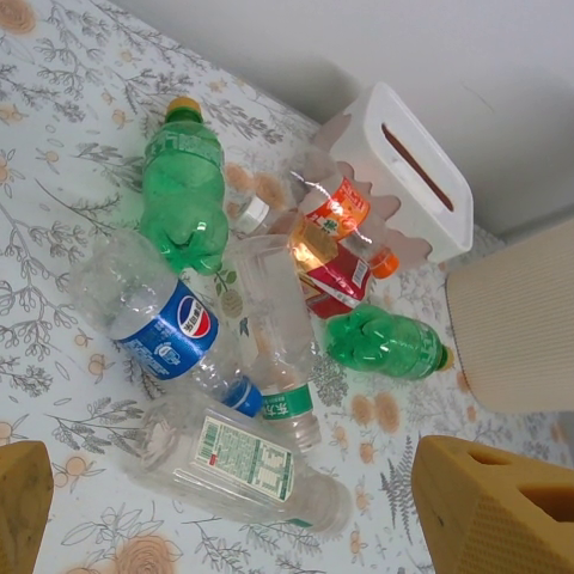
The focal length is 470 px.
Scanning this image right to left, as in Arabic, would you reach the upturned green bottle seen at [183, 191] after or before the centre?
Options: after | before
after
If the camera had to dodge the upturned green bottle seen at [183, 191], which way should it dodge, right or left?
Options: left | right
right
